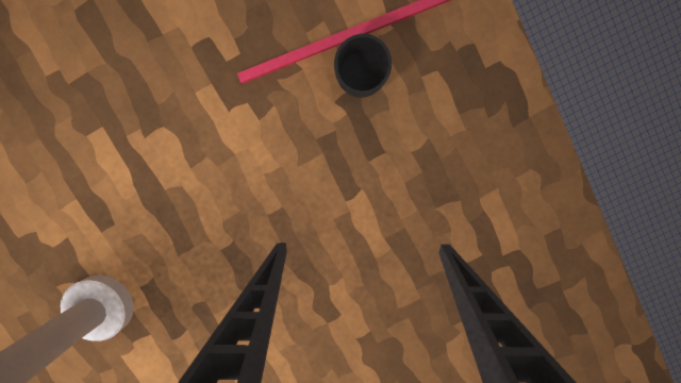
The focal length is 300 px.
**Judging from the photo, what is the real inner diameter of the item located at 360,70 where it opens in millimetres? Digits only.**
57

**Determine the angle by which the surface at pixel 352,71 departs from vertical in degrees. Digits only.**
90

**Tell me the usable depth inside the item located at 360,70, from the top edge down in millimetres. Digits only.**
42

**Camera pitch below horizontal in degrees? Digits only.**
82

